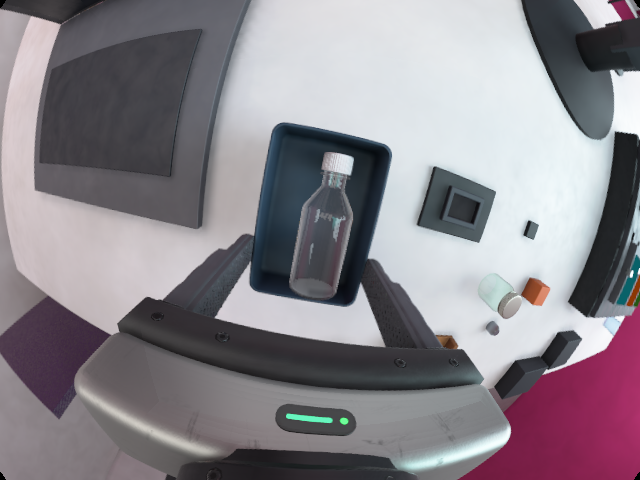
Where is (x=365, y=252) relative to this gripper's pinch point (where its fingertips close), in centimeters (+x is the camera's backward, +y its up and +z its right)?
(0.2, 0.6, 4.9)

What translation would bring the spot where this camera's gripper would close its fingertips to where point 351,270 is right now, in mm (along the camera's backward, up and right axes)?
(-36, -14, 42)

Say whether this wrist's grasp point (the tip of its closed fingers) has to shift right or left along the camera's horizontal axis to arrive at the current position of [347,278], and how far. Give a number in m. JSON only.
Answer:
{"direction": "right", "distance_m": 0.039}

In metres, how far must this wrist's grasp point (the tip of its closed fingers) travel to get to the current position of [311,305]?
0.19

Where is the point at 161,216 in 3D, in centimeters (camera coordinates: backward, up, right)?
(-30.0, 3.5, -23.7)

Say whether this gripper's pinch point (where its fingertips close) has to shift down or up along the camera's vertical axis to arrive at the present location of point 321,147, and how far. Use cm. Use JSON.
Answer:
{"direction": "up", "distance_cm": 10.6}

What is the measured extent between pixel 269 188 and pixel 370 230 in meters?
0.10

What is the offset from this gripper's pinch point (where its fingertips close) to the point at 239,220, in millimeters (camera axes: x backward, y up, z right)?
(-116, 45, -104)

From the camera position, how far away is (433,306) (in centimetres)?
38.1

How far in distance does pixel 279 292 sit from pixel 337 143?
15.0 cm

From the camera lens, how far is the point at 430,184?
11.87 inches

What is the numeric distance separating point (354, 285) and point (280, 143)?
151 mm

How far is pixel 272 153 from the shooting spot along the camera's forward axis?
18.5cm

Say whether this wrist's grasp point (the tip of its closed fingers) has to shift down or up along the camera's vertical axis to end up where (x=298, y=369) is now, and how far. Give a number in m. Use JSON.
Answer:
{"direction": "down", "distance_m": 0.020}

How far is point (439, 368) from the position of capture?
0.225 ft

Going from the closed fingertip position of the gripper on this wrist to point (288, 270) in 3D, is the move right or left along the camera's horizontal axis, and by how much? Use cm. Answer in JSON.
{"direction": "left", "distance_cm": 2.4}

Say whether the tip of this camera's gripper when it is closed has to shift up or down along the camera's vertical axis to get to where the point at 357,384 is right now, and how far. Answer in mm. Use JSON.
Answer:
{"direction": "down", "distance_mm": 24}

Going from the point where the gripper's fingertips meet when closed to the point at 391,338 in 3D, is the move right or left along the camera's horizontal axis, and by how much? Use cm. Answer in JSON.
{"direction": "right", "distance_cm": 5.1}

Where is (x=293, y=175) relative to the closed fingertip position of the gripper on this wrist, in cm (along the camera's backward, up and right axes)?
(-1.7, 8.0, -1.6)

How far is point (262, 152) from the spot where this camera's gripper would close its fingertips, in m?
0.17
